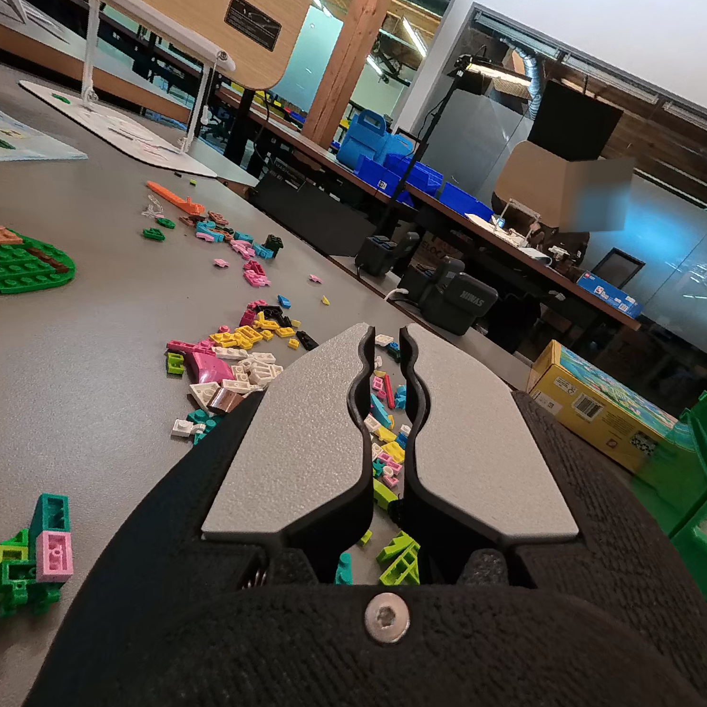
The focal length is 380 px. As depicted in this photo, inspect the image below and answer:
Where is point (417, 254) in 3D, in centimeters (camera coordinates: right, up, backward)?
(42.1, 62.0, -235.9)

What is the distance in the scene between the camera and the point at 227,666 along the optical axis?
0.05 metres

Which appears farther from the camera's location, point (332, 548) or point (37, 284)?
point (37, 284)

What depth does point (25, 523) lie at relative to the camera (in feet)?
0.47

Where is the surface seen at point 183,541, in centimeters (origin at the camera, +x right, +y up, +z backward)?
(-2.7, -3.1, -6.6)

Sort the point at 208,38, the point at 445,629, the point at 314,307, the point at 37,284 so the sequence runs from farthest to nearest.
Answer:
the point at 208,38, the point at 314,307, the point at 37,284, the point at 445,629

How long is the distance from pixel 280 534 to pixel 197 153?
0.86 meters

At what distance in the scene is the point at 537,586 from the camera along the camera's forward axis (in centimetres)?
5.4

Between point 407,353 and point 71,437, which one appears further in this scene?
point 71,437

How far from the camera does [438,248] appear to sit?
2.31 meters

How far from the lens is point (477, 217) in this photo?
70.85 inches

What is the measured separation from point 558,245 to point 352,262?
70.85 inches

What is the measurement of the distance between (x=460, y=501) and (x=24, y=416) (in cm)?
18.7

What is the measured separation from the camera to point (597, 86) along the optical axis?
10.147 feet

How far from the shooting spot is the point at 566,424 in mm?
467

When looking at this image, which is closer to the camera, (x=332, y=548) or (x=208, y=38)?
(x=332, y=548)

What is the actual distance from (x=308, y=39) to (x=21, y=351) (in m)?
4.92

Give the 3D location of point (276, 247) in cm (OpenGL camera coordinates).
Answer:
(-8.6, 12.7, -47.1)

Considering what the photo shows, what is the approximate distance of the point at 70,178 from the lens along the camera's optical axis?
0.39 meters

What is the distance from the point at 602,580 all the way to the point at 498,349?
24.44 inches

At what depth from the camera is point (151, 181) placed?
0.48m

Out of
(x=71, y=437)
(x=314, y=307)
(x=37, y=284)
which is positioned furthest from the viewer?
(x=314, y=307)

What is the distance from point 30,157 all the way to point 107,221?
113mm
